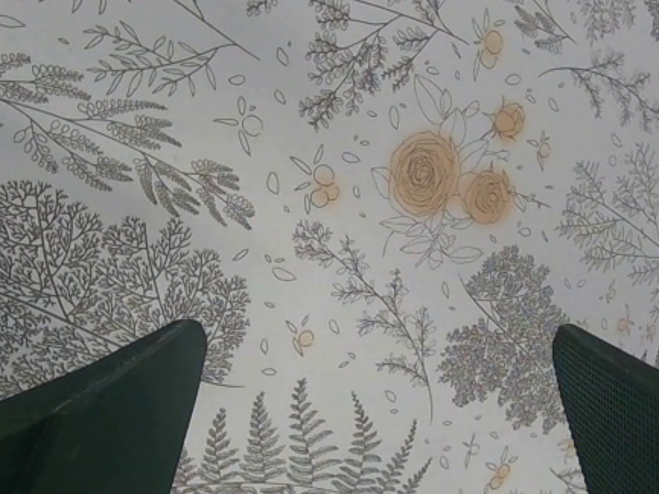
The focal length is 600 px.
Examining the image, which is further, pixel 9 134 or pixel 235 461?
pixel 235 461

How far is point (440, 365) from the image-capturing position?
0.302 meters

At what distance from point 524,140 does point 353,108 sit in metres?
0.099

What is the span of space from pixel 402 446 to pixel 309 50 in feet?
0.640

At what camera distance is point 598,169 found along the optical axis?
1.071 ft

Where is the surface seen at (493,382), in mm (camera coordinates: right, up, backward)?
(91, -75, -321)

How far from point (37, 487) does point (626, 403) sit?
94 millimetres

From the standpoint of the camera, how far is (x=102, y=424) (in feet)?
0.330

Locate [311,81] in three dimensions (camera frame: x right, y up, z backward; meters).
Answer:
(-0.007, 0.067, -0.244)

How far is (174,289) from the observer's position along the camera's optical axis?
236 millimetres

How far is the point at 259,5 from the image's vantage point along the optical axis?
22.9cm

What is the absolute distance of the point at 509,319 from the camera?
31.7 centimetres

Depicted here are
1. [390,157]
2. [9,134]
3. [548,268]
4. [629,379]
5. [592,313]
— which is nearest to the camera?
[629,379]

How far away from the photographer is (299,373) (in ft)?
0.874

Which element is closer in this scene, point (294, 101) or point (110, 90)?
point (110, 90)

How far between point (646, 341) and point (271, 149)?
0.943ft

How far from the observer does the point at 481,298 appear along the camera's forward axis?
306 mm

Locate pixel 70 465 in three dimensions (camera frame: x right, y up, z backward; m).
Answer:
(-0.039, -0.033, -0.091)

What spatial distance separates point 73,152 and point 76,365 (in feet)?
0.253

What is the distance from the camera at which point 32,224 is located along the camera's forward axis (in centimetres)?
21.0

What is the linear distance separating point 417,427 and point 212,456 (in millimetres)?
107

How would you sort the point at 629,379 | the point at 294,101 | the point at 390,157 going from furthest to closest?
the point at 390,157 > the point at 294,101 > the point at 629,379

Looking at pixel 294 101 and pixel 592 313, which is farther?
pixel 592 313
